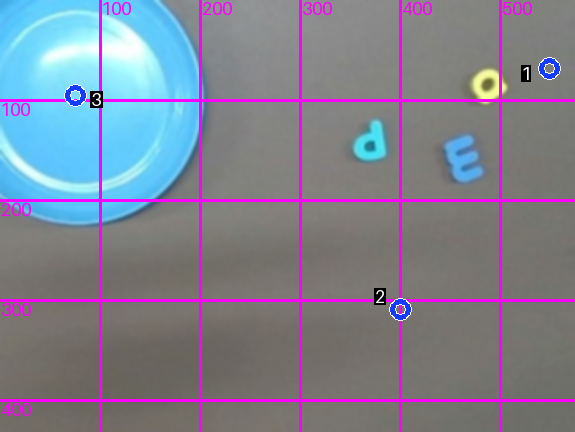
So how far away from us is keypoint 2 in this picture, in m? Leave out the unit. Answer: 0.610
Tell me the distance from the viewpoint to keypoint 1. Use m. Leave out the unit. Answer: 0.595
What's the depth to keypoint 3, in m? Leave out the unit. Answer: 0.536
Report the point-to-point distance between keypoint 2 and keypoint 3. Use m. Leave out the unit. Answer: 0.326
